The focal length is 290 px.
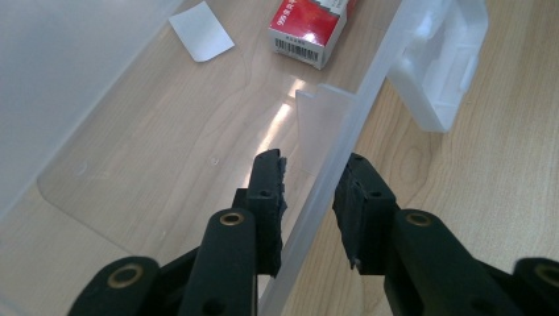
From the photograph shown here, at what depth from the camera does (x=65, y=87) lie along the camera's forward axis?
0.21 meters

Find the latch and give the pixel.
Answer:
(442, 62)

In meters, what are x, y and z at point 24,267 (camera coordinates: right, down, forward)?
(-0.151, 0.065, 0.168)

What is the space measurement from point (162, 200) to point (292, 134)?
0.299 ft

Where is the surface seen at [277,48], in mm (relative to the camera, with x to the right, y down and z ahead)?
(-2, -77, 199)

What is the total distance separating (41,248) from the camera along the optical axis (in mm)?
172

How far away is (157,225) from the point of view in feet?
0.56

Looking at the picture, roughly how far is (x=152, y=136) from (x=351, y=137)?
0.493 feet

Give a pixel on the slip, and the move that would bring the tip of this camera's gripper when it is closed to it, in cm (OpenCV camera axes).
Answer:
(201, 30), offset (-7.0, -10.5, 10.4)

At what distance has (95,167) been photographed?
187 millimetres

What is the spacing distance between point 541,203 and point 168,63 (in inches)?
10.07

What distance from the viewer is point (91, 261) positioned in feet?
0.55

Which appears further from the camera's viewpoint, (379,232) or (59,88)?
(59,88)

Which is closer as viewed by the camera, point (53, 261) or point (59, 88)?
point (53, 261)

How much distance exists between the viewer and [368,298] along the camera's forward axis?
153mm

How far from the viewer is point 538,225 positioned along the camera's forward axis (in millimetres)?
159

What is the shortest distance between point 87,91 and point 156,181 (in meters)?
0.09

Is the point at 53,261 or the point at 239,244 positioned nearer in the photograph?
the point at 239,244

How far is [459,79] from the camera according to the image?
0.13 meters

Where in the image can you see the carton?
[307,25]
